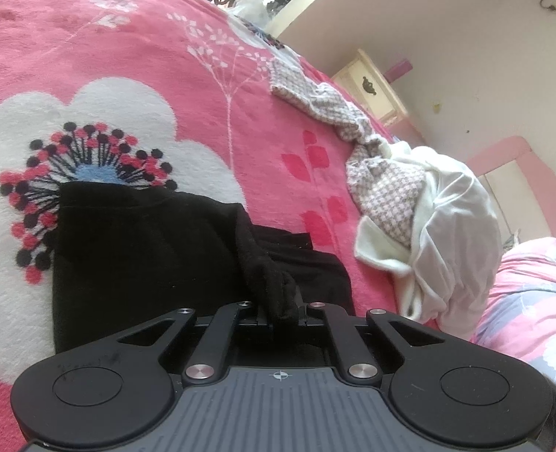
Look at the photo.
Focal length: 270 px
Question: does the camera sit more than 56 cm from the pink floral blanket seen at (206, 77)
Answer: No

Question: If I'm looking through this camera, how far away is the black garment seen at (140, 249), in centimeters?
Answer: Depth: 14.0 cm.

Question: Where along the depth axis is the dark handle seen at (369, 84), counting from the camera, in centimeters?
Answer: Looks like 117.3 cm.

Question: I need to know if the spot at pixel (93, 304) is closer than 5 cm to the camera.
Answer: No

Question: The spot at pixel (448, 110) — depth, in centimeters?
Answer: Roughly 123.4 cm from the viewpoint.

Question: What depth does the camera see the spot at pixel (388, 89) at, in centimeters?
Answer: Roughly 108.5 cm.

